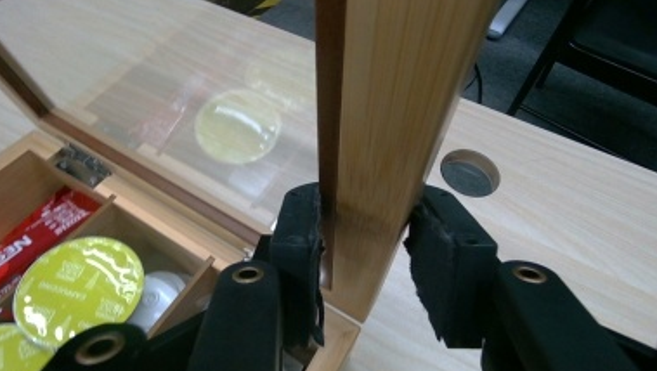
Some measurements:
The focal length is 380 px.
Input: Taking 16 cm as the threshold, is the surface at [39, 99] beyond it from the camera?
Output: yep
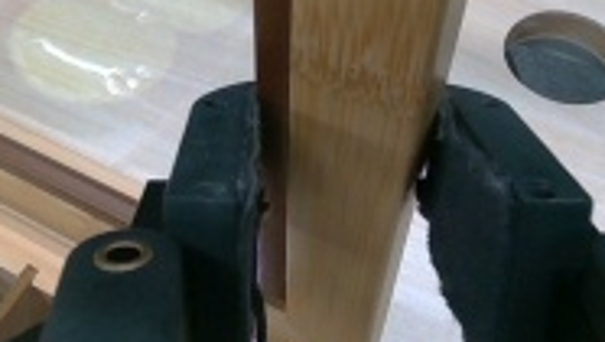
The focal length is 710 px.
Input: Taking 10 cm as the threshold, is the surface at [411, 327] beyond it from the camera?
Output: yep
